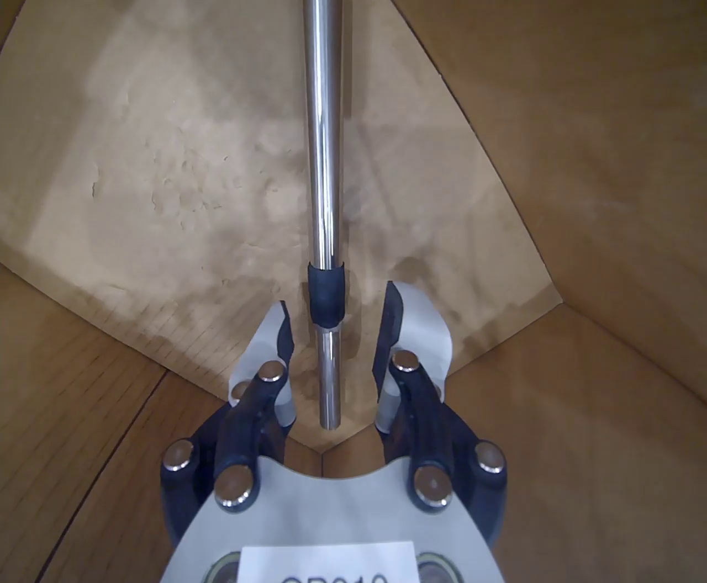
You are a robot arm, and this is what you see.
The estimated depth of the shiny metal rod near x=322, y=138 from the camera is 11.1 centimetres.
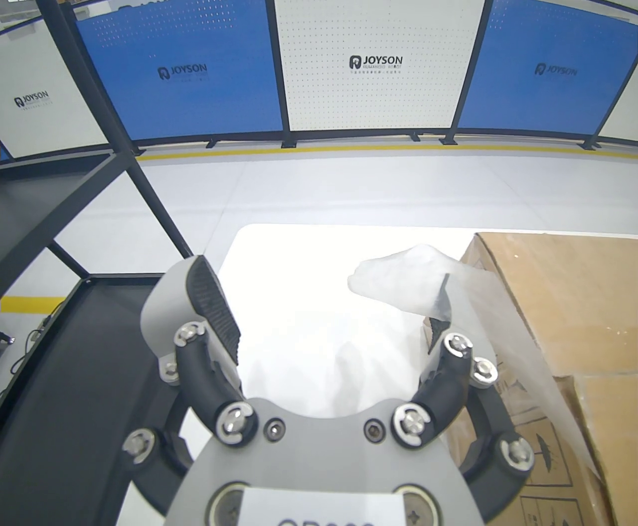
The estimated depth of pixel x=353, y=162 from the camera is 195.4 centimetres.
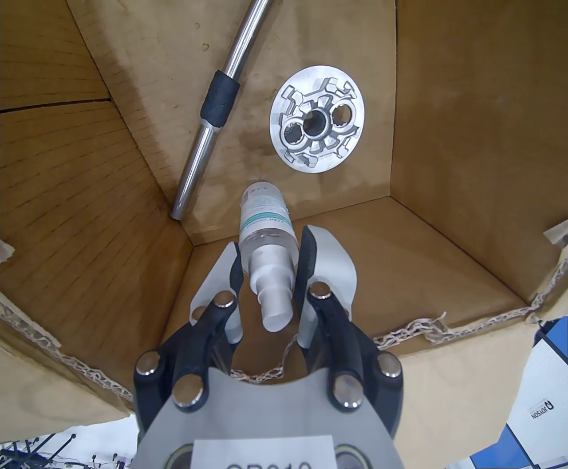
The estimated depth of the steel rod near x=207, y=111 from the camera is 16.7 centimetres.
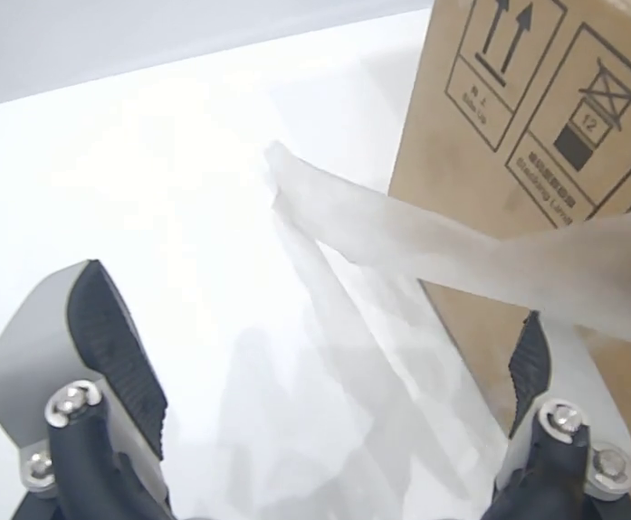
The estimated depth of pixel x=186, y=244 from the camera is 24.7 centimetres.
